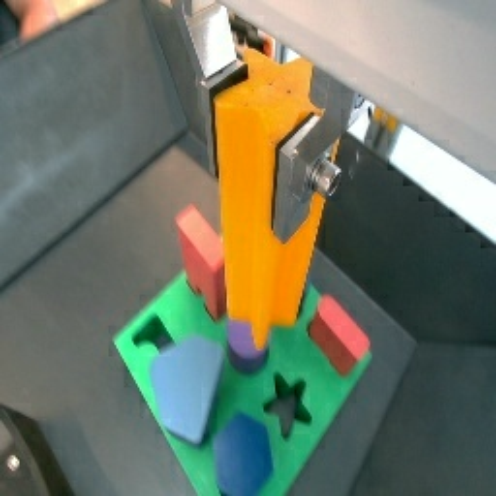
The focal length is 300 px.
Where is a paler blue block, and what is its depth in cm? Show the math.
Location: (186, 374)
Endpoints: (152, 379), (214, 394)
Size in pixels = √((214 - 152)² + (394 - 379)²) = 64 px
Actual size ≈ 5.4 cm
Distance = focal length · actual size / size in pixels = 300 · 5.4 / 64 = 25.3 cm
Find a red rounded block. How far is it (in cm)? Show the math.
Location: (338, 336)
Endpoints: (320, 347), (353, 320)
Size in pixels = √((353 - 320)² + (347 - 320)²) = 43 px
Actual size ≈ 5.0 cm
Distance = focal length · actual size / size in pixels = 300 · 5.0 / 43 = 34.9 cm
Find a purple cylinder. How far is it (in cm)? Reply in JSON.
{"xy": [243, 355], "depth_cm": 32.0}
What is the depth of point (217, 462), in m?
0.233
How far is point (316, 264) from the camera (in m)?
0.485
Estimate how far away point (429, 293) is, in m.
0.391
